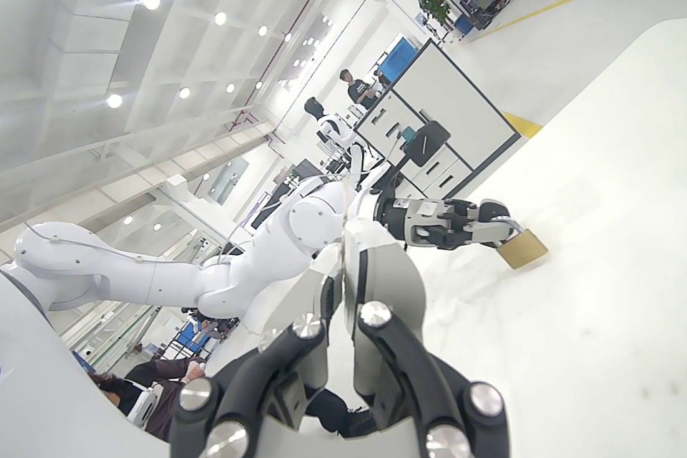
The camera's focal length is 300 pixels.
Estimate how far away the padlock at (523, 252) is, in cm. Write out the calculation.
Physical size ≈ 3.6 cm
Opposite edges: (513, 236), (530, 262)
Size in pixels = √((530 − 513)² + (262 − 236)²) = 31 px
Distance = focal length × physical size / size in pixels = 300 × 3.6 / 31 = 34.8 cm
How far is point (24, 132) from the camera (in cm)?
263.6
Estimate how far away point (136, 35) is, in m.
2.987
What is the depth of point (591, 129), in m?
0.396
